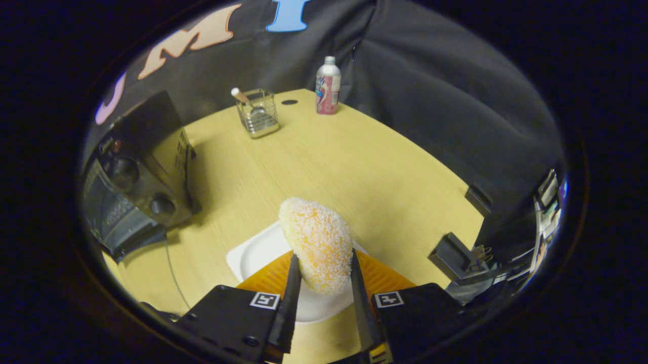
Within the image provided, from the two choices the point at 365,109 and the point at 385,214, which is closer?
the point at 385,214

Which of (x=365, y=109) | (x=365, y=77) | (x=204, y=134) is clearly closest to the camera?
(x=204, y=134)

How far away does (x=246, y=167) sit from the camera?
9.95 inches

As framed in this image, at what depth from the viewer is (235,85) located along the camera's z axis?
0.41 m

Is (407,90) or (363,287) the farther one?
(407,90)

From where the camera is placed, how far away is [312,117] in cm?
37.4

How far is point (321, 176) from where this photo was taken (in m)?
0.25

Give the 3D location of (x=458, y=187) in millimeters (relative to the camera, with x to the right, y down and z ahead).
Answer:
(273, -3, 267)

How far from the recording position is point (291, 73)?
0.49 metres

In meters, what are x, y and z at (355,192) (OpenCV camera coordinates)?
(0.040, 0.006, 0.240)

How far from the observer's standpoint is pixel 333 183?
0.811 feet

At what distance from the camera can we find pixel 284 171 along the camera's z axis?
25.4cm

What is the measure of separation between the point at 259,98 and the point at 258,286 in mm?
347

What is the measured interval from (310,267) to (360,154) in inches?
9.50

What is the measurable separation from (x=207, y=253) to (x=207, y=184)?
0.437 ft

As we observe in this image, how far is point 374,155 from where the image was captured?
0.29 meters

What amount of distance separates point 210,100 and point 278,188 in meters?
0.53

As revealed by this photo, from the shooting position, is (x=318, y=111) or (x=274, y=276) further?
(x=318, y=111)

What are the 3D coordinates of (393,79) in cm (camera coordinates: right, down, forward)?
(26.6, -50.8, 48.9)

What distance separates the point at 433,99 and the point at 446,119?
9.4 cm

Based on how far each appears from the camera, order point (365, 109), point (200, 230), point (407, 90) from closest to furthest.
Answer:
point (200, 230), point (407, 90), point (365, 109)

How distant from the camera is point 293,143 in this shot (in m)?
0.30

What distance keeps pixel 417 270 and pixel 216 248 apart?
0.26 meters
